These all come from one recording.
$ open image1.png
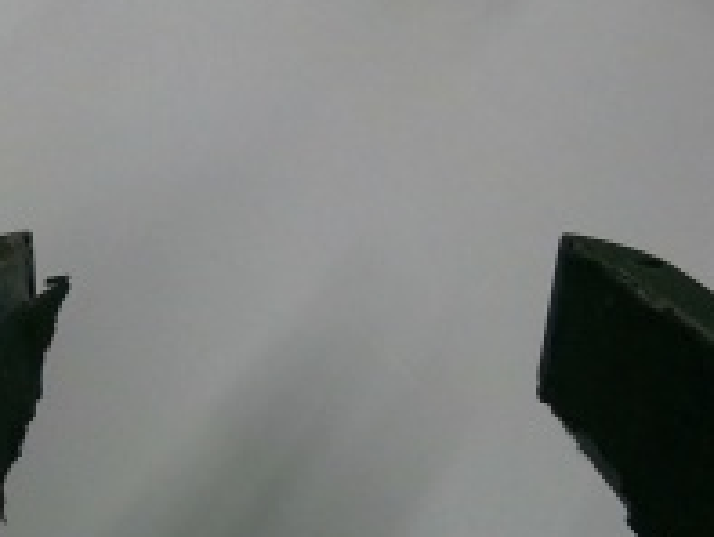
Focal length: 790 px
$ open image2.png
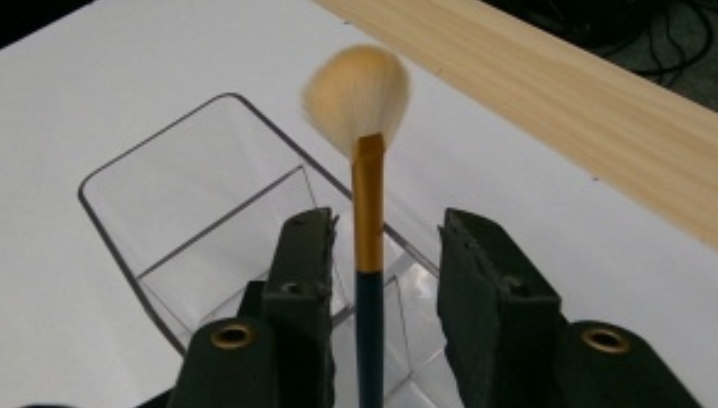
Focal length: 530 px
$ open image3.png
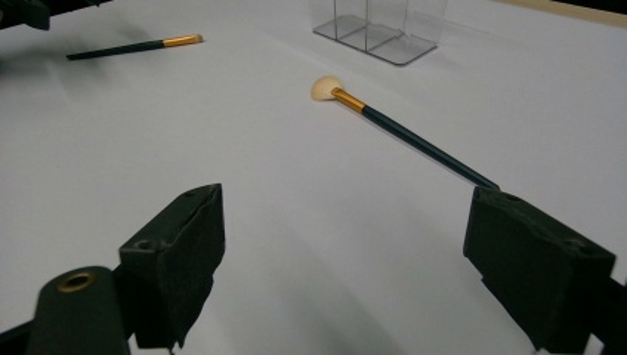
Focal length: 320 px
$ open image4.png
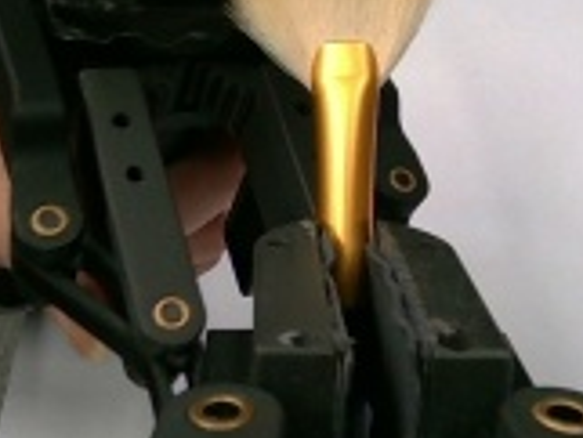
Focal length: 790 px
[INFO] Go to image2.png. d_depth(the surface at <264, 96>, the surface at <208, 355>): 27.4 centimeters
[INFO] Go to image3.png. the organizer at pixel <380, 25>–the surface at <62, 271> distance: 28.7 centimeters
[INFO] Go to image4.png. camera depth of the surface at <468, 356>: 7.0 centimeters
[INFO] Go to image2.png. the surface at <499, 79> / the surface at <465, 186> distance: 11.2 centimeters
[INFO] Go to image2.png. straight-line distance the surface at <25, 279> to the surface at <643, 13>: 144.0 centimeters
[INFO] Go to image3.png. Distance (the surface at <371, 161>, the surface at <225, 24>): 30.1 centimeters
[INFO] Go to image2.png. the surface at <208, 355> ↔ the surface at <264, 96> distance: 29.0 centimeters
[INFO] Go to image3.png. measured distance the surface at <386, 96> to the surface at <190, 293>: 22.2 centimeters
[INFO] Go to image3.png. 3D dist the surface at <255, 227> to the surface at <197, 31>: 31.4 centimeters
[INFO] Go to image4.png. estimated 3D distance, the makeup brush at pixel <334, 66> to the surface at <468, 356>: 3.6 centimeters
